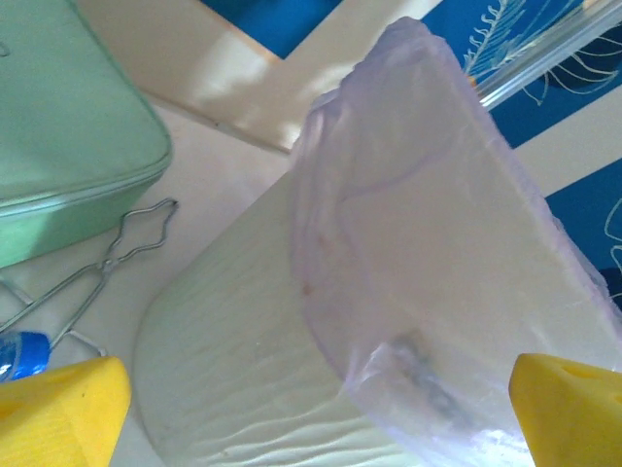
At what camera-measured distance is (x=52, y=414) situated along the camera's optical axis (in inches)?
2.72

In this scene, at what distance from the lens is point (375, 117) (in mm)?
166

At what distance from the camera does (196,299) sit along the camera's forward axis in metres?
0.259

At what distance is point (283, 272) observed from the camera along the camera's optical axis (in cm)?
20.0

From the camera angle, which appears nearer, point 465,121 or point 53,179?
point 465,121

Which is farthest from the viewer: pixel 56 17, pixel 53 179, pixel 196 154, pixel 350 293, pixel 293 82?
pixel 293 82

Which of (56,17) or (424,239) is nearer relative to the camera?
(424,239)

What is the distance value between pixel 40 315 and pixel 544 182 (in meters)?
0.767

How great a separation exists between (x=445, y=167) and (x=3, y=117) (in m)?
0.256

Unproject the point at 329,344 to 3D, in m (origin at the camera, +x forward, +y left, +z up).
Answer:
(0.172, -0.008, -0.050)

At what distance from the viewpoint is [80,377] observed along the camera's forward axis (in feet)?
0.259

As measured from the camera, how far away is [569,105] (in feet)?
2.239

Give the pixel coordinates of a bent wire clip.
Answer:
(106, 265)

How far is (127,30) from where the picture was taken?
1.425 feet

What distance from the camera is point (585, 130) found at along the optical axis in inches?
26.14

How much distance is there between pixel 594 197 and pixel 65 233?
29.96 inches

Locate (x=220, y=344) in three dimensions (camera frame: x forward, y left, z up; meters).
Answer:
(0.230, 0.055, -0.068)

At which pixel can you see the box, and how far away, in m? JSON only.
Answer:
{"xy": [58, 146], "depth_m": 0.247}

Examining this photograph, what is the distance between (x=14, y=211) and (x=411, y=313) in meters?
0.216
